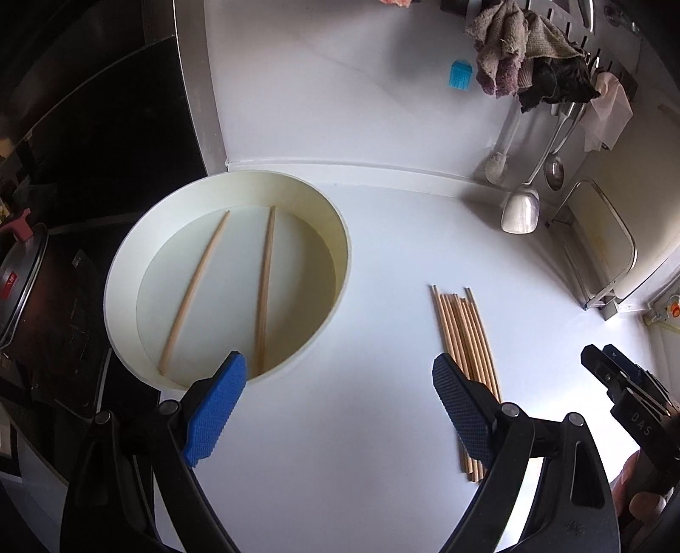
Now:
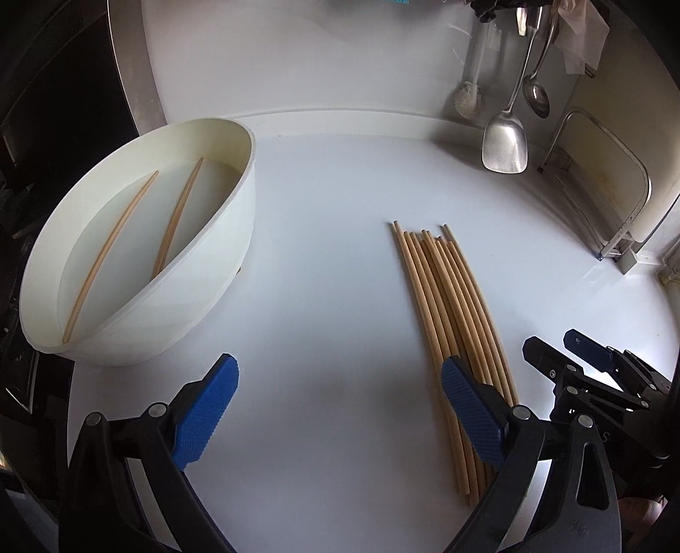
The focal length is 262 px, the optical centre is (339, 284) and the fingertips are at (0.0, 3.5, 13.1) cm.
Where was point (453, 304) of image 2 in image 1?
[470, 353]
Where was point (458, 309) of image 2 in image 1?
[473, 356]
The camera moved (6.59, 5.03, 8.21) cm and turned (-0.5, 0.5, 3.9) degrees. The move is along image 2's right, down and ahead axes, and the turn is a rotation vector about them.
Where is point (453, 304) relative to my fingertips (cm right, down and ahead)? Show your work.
Match in image 1: (470, 353)
Lens distortion: too large to triangulate
Estimated depth ≈ 18.9 cm
Right of the camera ≈ 8.8 cm
Down from the camera ≈ 1.6 cm
From the fingertips = (right, down, depth) − fingertips = (8.8, 1.6, 18.9) − (0.0, 3.5, 13.1) = (8.8, -1.9, 5.8) cm
Would the fingertips close on that exact spot? no
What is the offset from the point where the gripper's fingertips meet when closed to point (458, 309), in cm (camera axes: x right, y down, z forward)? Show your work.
Match in image 1: (473, 356)
Lens distortion: too large to triangulate
Estimated depth ≈ 18.5 cm
Right of the camera ≈ 9.1 cm
Down from the camera ≈ 1.9 cm
From the fingertips = (right, down, depth) − fingertips = (9.1, 1.9, 18.5) − (0.0, 3.5, 13.1) = (9.1, -1.6, 5.4) cm
Would the fingertips close on that exact spot? no
